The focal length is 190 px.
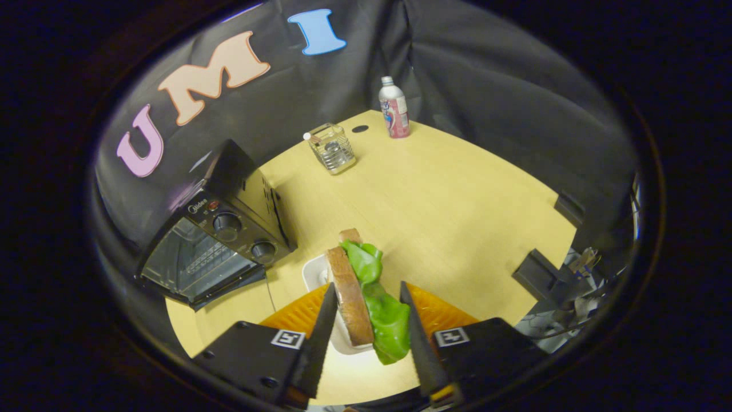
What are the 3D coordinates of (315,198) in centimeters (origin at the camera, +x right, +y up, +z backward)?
(-11.6, 3.7, -38.9)

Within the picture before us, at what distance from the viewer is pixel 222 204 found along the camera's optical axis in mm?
162

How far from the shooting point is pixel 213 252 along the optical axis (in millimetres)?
285

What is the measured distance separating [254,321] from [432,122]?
1040 mm

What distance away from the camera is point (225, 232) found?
0.574ft

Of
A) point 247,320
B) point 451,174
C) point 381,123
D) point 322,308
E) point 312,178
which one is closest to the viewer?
point 322,308

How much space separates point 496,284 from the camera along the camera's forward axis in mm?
194

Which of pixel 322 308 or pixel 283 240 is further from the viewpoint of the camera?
pixel 283 240

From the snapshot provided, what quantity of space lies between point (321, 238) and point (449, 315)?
26.5cm

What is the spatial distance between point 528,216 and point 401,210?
24.1 cm

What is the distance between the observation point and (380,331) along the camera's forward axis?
9.5cm

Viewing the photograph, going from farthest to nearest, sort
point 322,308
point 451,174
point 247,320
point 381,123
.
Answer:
1. point 381,123
2. point 451,174
3. point 247,320
4. point 322,308

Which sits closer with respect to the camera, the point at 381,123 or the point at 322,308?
the point at 322,308

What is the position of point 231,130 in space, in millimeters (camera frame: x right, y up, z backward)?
(-457, 317, -431)

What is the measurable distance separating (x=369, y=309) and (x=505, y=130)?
31.92 inches

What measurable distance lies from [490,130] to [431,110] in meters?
0.307

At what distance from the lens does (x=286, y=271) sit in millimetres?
281

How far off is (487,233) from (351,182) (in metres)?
0.291

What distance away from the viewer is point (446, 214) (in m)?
0.292

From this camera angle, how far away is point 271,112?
1.551 feet

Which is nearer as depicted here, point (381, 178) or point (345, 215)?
point (345, 215)

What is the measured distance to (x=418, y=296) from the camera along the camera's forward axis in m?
0.115

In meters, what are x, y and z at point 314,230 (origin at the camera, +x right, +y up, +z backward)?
(-0.102, -0.035, -0.331)
